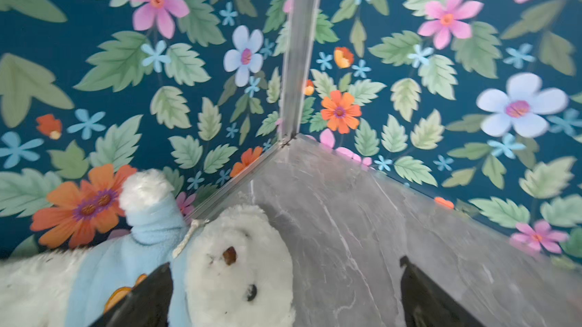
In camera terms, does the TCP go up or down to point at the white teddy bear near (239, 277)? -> down
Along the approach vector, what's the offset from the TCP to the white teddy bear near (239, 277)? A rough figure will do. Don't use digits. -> seventy-one millimetres
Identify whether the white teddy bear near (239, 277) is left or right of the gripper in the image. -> left
